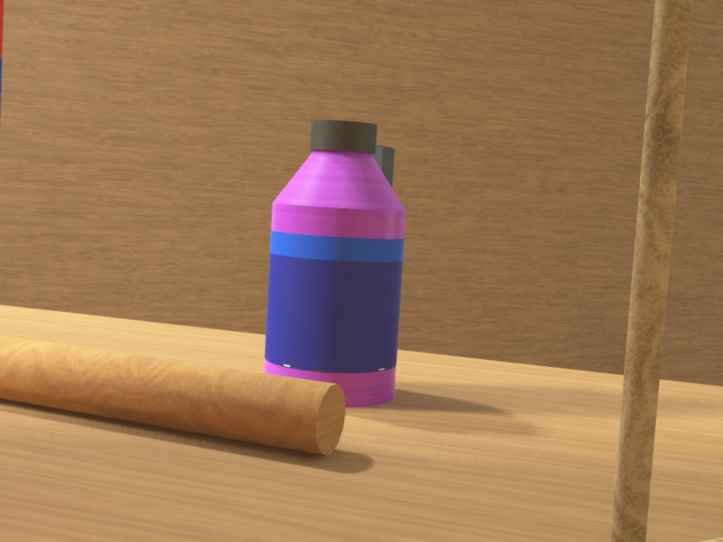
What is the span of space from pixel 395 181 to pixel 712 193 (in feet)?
5.47

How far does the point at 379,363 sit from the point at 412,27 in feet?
12.18

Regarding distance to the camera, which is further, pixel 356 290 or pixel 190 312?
pixel 190 312

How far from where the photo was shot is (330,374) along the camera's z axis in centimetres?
40.3

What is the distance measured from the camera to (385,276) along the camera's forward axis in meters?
0.41

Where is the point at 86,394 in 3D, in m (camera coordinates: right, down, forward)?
(-0.103, 0.046, 0.353)

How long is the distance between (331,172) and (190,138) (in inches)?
133.02

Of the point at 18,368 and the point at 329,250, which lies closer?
the point at 18,368

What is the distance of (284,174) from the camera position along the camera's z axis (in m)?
3.83

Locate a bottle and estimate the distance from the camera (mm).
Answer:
(337, 268), 399 mm

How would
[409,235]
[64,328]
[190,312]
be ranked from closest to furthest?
[64,328] → [190,312] → [409,235]

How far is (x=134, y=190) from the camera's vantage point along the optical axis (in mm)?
3633

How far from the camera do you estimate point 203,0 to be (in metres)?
3.65

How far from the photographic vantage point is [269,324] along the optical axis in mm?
420

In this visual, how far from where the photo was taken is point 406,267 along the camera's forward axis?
13.325ft

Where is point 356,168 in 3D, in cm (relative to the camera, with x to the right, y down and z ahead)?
(-0.2, -4.5, 40.9)

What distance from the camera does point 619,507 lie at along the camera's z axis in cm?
21.0

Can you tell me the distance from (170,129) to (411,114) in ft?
3.34
